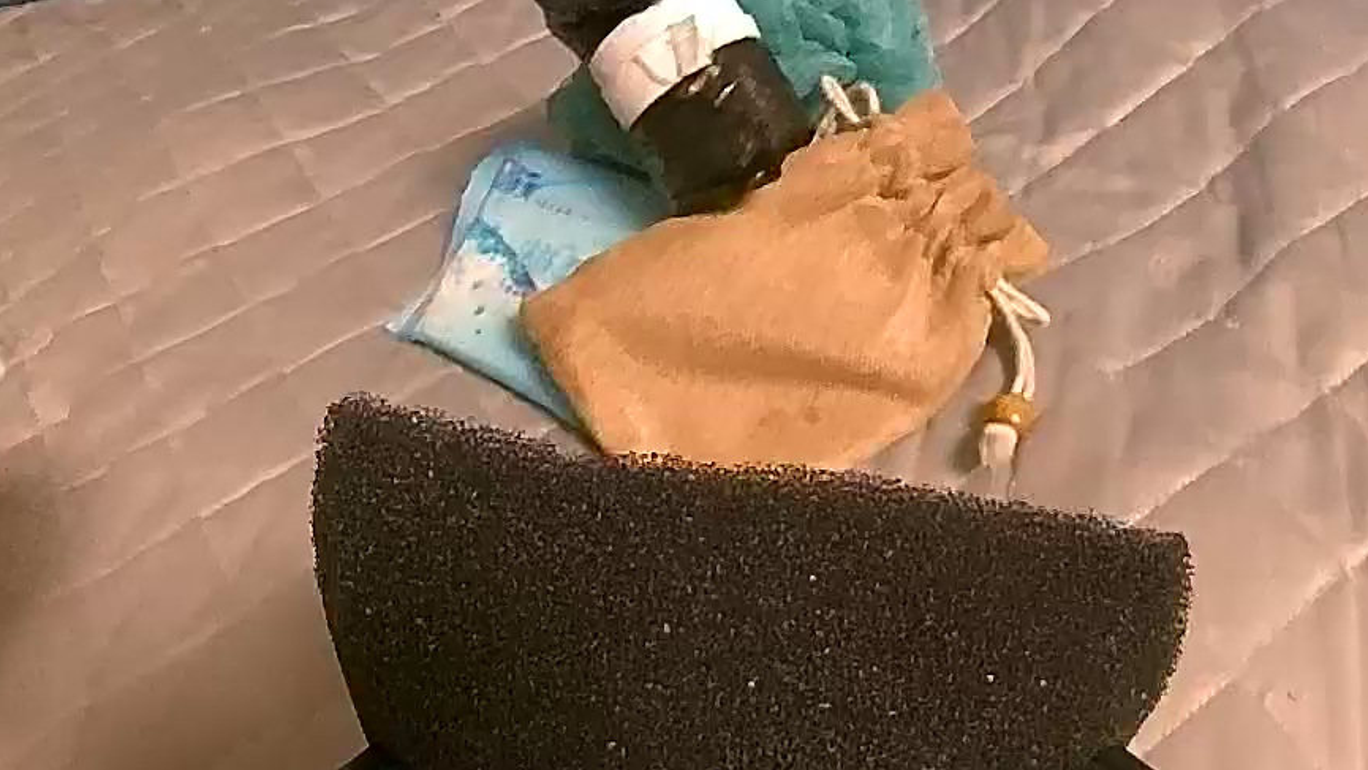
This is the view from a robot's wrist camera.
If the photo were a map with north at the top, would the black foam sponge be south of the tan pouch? Yes.
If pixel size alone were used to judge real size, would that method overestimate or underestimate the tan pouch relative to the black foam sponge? Underestimate.
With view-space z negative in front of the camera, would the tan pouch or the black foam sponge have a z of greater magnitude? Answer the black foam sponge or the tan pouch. The tan pouch.
